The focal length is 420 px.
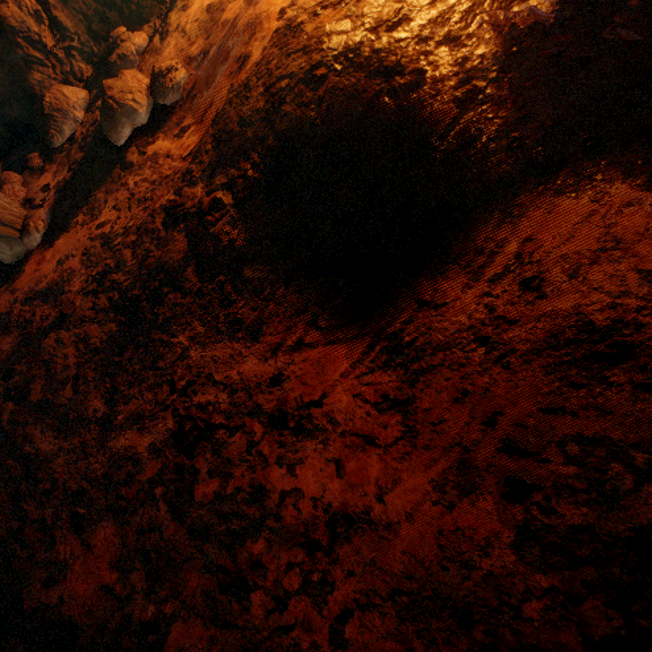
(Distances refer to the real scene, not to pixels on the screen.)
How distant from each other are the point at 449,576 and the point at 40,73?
3741 millimetres

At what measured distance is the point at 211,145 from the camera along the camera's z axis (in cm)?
202

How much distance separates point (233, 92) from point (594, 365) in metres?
1.85

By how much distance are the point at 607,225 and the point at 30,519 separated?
6.65ft

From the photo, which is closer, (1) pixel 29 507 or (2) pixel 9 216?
(1) pixel 29 507

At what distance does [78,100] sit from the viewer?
2.76 metres

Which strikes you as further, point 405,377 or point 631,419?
point 405,377

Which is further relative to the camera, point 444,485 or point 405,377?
point 405,377

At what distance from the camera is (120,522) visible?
1.30m

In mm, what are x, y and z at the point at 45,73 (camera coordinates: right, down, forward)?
(-1950, -1743, 2864)

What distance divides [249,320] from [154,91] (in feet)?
5.62

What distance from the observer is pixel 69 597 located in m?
1.24

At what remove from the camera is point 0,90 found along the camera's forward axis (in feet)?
9.10

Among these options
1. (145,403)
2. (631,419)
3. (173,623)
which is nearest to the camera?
(631,419)

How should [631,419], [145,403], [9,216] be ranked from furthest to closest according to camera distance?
1. [9,216]
2. [145,403]
3. [631,419]

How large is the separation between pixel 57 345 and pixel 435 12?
2.03 metres

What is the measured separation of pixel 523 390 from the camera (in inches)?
41.6

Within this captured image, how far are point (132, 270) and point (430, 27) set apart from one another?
1.52 m

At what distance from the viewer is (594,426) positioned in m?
0.98

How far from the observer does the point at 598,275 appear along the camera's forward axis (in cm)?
109

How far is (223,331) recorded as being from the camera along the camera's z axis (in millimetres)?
1576

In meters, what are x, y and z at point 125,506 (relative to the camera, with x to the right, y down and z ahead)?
(-0.68, 0.61, 1.33)

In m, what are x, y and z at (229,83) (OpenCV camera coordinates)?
(-0.47, -1.14, 2.04)
